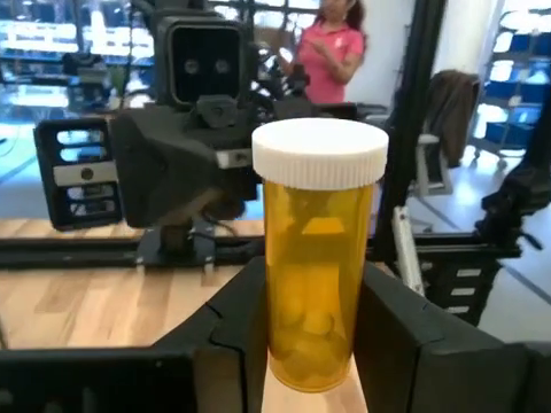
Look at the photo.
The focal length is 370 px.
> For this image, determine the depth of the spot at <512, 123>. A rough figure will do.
About 4.3 metres
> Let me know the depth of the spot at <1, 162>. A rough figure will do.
About 3.4 metres
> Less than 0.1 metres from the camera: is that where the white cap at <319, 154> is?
Yes
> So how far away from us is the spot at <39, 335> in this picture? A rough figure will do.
About 0.4 metres
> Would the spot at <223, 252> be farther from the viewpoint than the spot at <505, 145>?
No
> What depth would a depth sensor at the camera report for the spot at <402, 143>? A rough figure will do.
About 0.6 metres
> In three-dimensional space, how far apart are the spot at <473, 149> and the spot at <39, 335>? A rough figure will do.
About 5.0 metres
